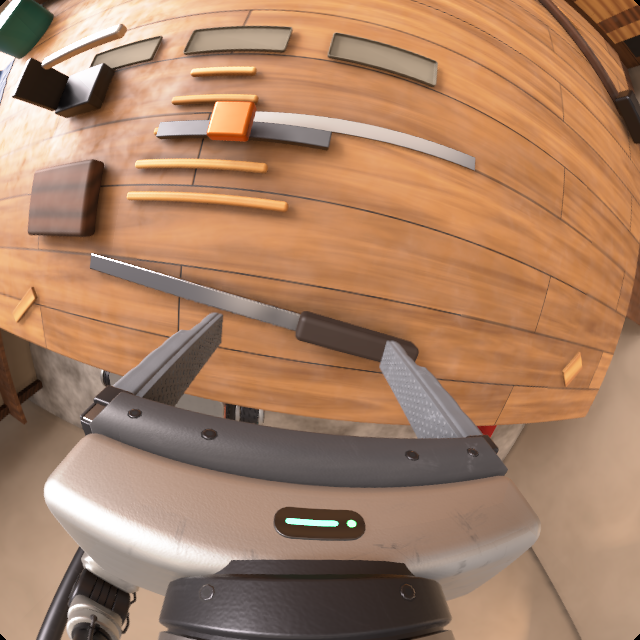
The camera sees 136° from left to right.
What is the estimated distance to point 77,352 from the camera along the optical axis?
362mm

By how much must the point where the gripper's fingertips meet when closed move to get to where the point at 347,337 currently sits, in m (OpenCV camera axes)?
(0.047, 0.005, 0.129)

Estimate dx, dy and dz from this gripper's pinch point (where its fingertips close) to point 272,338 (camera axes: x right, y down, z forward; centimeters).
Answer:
(-5.3, 0.8, 16.2)

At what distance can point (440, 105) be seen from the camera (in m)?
0.277

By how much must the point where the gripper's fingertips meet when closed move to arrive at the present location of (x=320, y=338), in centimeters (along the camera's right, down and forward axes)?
(1.3, 0.6, 12.8)

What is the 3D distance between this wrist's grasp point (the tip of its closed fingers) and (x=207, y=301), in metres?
0.191

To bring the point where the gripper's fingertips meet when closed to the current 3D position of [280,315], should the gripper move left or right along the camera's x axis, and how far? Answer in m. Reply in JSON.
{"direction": "left", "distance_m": 0.038}

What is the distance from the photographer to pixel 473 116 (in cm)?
28.0

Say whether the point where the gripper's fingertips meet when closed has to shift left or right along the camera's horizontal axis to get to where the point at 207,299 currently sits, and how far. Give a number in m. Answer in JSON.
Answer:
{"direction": "left", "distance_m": 0.136}

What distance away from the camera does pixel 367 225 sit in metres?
0.330

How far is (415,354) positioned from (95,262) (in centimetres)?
49.3

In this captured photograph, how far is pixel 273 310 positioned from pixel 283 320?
18mm

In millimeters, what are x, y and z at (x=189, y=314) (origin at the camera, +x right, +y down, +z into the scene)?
(-185, -8, 353)

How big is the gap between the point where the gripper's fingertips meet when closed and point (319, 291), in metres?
0.156

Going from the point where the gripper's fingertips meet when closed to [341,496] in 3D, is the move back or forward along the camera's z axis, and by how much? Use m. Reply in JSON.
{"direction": "back", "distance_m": 0.155}

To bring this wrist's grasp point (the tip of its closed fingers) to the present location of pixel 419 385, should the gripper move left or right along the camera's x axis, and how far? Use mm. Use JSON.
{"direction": "right", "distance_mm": 69}

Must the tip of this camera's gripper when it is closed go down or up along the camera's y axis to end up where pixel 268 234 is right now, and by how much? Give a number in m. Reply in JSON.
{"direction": "up", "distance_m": 0.126}

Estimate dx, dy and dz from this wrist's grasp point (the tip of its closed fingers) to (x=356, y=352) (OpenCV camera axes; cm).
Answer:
(5.9, 2.5, 13.6)

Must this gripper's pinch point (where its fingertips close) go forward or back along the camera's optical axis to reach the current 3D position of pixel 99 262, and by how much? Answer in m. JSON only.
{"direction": "forward", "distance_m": 0.100}
